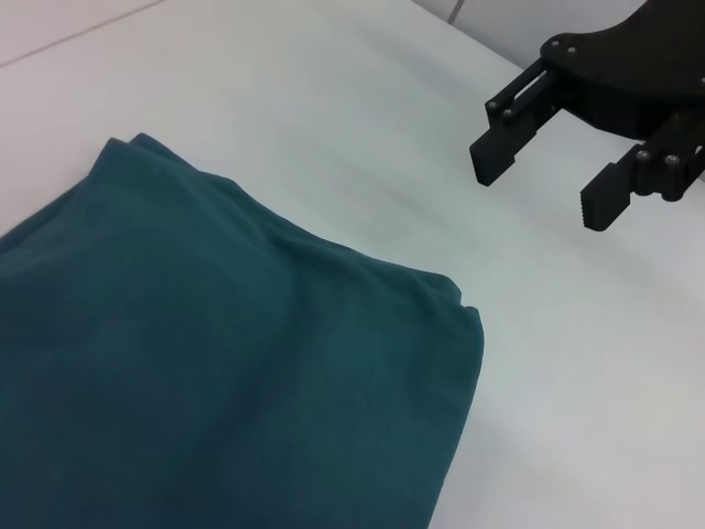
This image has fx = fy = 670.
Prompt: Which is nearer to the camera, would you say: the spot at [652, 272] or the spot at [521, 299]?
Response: the spot at [521, 299]

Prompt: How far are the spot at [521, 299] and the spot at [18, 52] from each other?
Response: 36.9 cm

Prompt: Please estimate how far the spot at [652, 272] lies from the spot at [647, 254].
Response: 2.3 cm

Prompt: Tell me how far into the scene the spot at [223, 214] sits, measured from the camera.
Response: 40.6 cm

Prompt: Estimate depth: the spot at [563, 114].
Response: 69.1 cm

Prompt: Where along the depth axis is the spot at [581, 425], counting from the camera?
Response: 40.5 cm

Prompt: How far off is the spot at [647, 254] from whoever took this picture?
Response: 56.9 cm

